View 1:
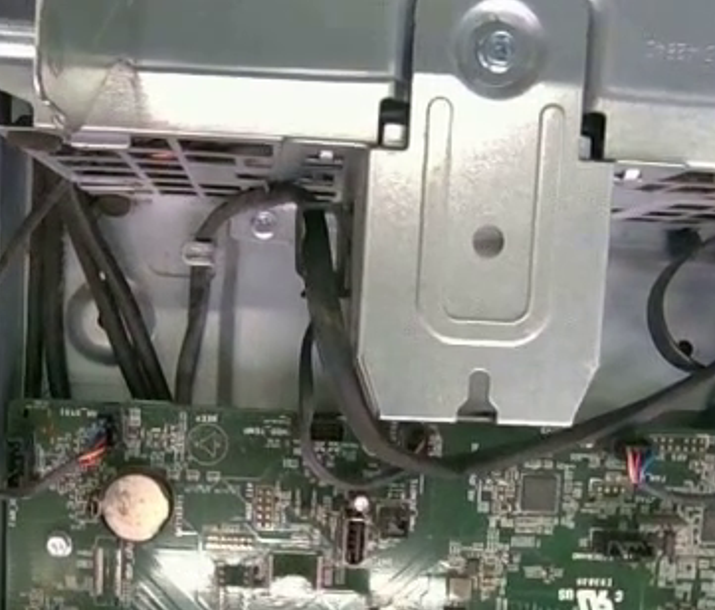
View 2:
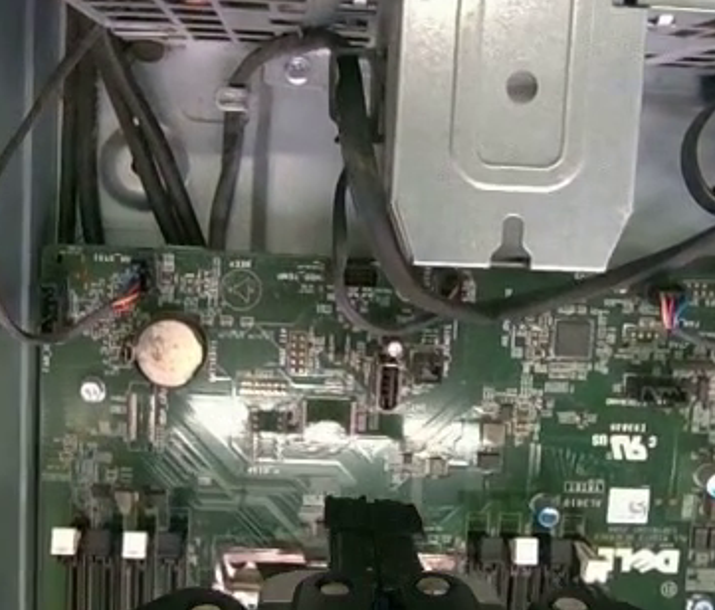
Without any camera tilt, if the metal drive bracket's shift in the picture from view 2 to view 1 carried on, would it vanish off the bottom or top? bottom
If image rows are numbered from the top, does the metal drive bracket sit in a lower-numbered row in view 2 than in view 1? yes
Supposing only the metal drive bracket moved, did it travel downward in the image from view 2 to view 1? yes
